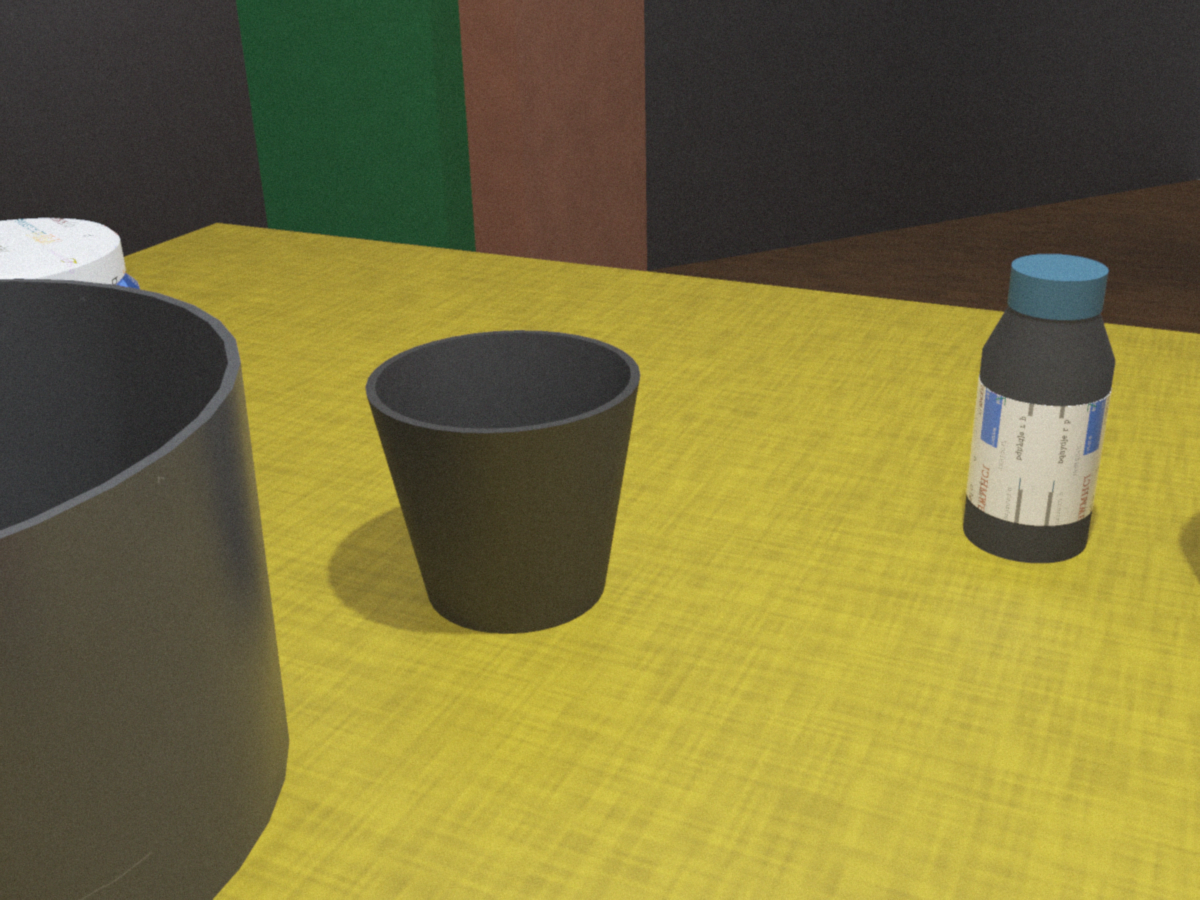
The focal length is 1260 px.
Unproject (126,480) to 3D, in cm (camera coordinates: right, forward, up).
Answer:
(-9.5, 25.1, -0.6)

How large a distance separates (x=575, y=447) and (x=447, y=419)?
3.12 inches

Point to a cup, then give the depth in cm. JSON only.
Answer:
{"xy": [508, 490], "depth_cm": 37.2}

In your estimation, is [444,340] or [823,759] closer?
[823,759]

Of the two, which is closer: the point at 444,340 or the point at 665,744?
the point at 665,744

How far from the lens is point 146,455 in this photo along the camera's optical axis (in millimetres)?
388

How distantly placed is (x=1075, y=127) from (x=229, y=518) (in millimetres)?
4027

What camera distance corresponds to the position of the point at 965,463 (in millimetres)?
508

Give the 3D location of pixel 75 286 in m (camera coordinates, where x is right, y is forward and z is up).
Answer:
(-0.155, 0.372, 0.048)

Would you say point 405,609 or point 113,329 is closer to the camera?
point 113,329

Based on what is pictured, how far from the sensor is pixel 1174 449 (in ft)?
1.688

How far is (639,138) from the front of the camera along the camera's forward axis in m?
2.122

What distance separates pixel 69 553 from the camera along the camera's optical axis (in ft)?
0.796

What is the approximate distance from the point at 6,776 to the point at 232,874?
0.080 metres

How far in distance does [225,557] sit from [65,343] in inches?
5.17

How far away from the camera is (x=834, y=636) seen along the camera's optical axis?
0.398 meters

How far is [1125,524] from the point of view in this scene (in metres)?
0.459

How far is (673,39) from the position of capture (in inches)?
125.78
